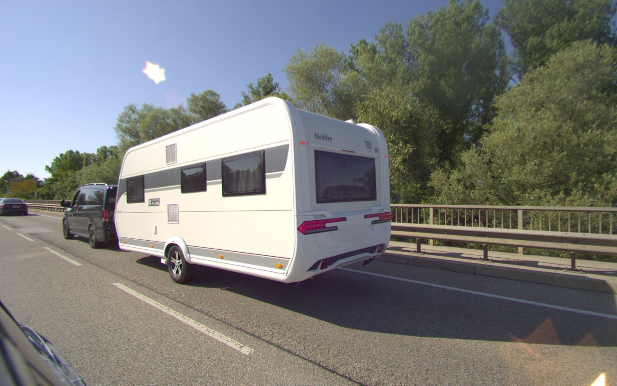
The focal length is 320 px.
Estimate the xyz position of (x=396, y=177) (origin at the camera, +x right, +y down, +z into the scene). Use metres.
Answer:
(1.34, -0.20, 4.64)

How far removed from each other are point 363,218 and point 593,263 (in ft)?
15.8

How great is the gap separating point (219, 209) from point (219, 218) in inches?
5.1

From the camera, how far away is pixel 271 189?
3787mm

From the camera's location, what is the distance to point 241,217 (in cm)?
425

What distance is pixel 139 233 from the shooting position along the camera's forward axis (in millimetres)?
6423

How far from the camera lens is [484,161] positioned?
343 inches

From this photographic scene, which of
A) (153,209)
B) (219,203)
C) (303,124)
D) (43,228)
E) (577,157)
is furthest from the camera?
(43,228)

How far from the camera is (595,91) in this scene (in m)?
9.46

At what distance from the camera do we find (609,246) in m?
4.75

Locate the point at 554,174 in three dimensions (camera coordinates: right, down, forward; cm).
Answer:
(631, -43, 807)

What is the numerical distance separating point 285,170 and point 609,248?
4.99 meters

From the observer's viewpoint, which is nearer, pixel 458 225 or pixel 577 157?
pixel 458 225

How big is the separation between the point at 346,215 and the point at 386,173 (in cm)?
122

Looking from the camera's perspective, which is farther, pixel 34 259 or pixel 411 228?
pixel 34 259

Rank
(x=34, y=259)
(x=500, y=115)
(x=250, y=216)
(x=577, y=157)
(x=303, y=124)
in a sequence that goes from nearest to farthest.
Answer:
(x=303, y=124), (x=250, y=216), (x=34, y=259), (x=577, y=157), (x=500, y=115)

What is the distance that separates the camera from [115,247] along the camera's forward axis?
29.7 ft

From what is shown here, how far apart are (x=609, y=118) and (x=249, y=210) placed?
1142cm

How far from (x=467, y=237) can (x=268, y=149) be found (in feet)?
14.5

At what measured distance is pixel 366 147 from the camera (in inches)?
155

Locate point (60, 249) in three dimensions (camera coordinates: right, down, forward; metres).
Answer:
(-6.71, 1.55, 8.86)

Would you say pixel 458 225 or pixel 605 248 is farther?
pixel 458 225

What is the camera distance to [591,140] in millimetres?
7798
